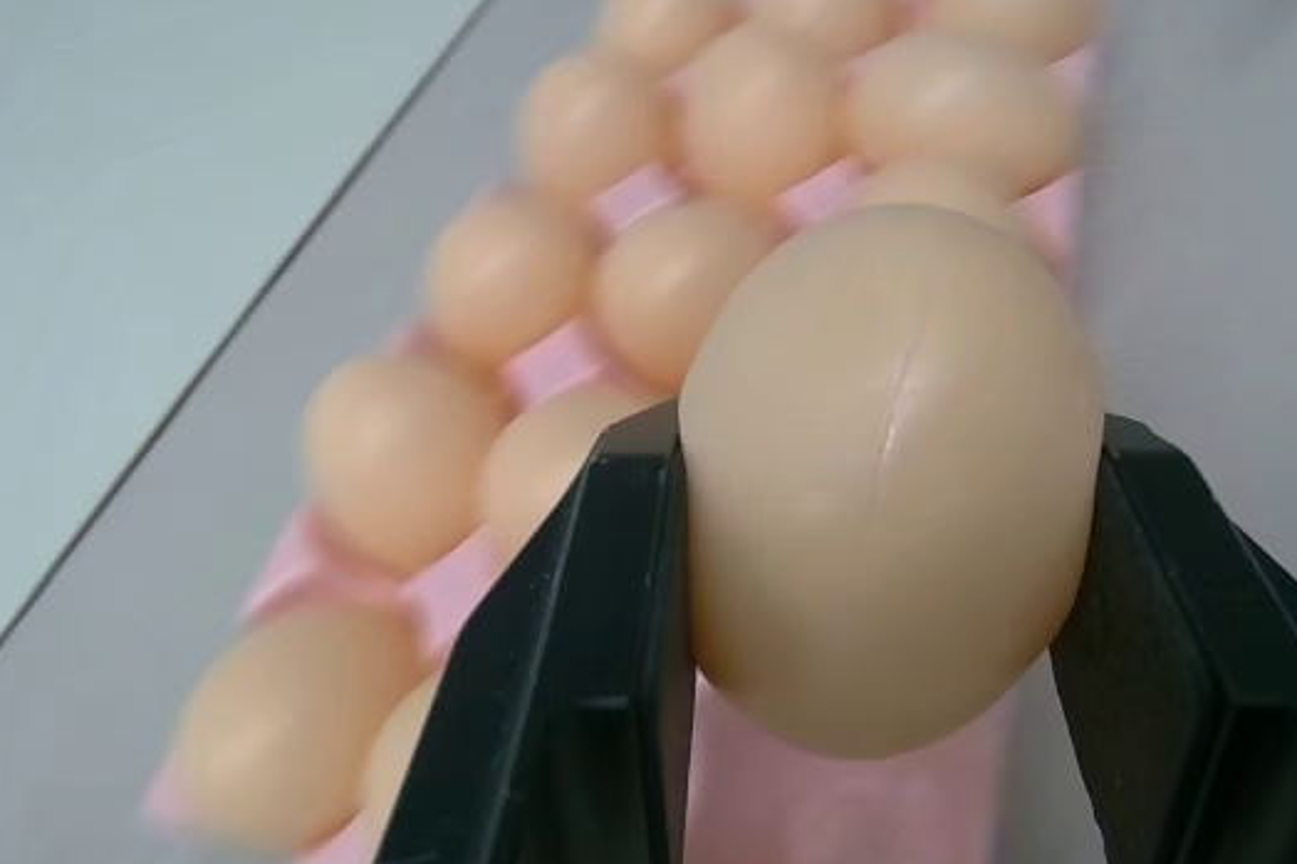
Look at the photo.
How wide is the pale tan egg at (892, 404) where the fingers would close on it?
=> 33 mm.
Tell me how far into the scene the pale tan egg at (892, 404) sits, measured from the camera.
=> 76 mm.
